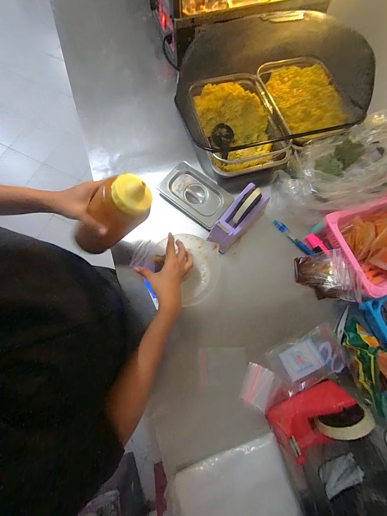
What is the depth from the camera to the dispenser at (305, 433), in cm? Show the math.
Edges: (278, 442), (342, 388)
True size across the view ≈ 14.9 cm
Size in the image = sqrt((342 - 278)^2 + (442 - 388)^2) = 84 px
Focal length ≈ 210 px
Depth = focal length * true size / size in the image = 210 * 14.9 / 84 = 37.2 cm
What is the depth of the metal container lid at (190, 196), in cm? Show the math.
Edges: (167, 174), (222, 215)
True size across the view ≈ 17.1 cm
Size in the image = sqrt((222 - 167)^2 + (215 - 174)^2) = 69 px
Depth = focal length * true size / size in the image = 210 * 17.1 / 69 = 52.0 cm
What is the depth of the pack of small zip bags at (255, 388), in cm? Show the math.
Edges: (262, 366), (252, 406)
True size across the view ≈ 8.4 cm
Size in the image = sqrt((262 - 252)^2 + (406 - 366)^2) = 41 px
Depth = focal length * true size / size in the image = 210 * 8.4 / 41 = 43.0 cm
